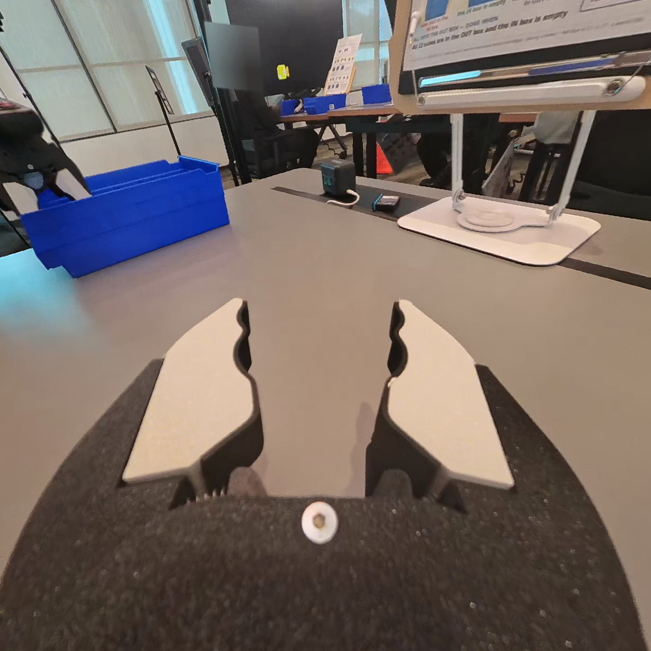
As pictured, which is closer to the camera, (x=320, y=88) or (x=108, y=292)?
(x=108, y=292)

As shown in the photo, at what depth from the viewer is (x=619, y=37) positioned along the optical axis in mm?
237

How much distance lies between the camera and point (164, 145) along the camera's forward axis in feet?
13.789

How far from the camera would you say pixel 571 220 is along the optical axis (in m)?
0.398

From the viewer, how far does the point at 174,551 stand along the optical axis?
0.149 ft

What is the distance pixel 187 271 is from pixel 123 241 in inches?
5.28

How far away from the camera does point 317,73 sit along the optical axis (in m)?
3.997

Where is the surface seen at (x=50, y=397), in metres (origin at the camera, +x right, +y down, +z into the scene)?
(-0.245, 0.063, 0.255)

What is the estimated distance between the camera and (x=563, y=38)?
260mm

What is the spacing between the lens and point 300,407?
22.1 cm

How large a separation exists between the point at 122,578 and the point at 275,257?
404 mm

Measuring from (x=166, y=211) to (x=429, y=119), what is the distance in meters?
1.736

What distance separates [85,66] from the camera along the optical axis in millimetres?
3458

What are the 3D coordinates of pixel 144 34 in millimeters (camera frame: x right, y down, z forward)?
(-2338, -3772, 3655)

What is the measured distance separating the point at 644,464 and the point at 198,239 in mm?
576

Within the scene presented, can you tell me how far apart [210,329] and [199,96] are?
574.9 centimetres

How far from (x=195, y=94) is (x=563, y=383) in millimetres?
5752

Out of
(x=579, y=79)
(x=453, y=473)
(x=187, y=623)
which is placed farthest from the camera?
(x=579, y=79)

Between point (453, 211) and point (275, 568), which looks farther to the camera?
point (453, 211)

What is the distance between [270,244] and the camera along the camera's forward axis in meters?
0.459

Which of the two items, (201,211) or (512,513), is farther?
(201,211)

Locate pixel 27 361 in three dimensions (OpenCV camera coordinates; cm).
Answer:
(-31.0, 3.7, 29.7)

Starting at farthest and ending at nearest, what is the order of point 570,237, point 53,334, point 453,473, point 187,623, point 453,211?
point 453,211, point 570,237, point 53,334, point 453,473, point 187,623
